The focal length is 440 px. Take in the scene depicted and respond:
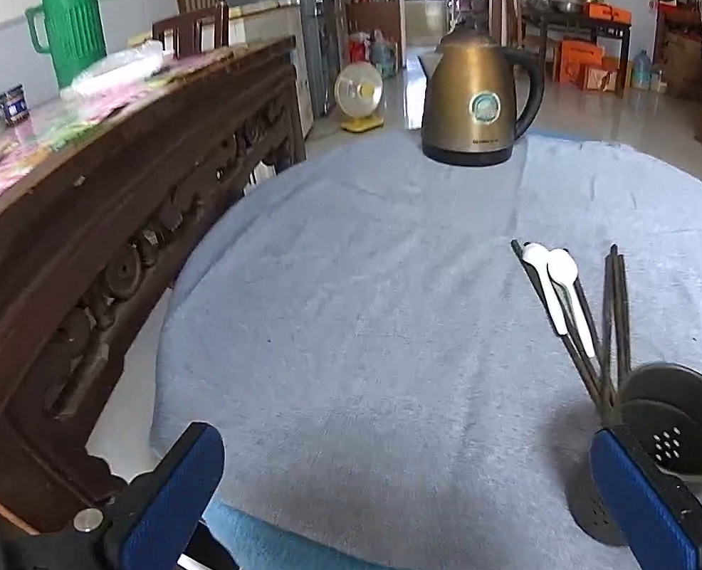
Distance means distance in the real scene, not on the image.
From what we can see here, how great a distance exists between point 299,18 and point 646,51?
3.854 metres

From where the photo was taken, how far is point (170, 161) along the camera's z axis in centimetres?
49.9

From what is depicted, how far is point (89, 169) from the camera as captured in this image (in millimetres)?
351

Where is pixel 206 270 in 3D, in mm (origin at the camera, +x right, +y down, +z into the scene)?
(-176, -18, 512)

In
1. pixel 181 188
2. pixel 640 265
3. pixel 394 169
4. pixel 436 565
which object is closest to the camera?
pixel 436 565

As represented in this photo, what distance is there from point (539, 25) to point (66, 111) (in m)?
4.212

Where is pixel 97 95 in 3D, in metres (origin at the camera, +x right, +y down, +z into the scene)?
(-0.432, -0.314, 0.591)

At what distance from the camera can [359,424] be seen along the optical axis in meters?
0.320

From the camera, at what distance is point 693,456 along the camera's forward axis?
0.573ft

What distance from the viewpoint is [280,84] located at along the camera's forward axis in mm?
862

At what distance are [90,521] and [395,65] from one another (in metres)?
4.480

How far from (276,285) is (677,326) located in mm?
425

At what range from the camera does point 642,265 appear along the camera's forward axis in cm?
42.6

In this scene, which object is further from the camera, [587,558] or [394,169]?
[394,169]

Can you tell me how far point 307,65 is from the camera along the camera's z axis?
2.561 m

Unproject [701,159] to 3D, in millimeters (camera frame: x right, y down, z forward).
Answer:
(2300, -883, 2134)

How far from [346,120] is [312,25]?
0.702 m

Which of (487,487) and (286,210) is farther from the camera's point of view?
(286,210)

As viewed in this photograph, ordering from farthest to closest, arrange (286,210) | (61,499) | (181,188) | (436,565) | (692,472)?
1. (286,210)
2. (181,188)
3. (61,499)
4. (436,565)
5. (692,472)

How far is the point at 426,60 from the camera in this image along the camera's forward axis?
0.620 metres

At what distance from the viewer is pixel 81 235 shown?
1.158 ft

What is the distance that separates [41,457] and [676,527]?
414 millimetres

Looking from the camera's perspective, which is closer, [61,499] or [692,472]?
[692,472]
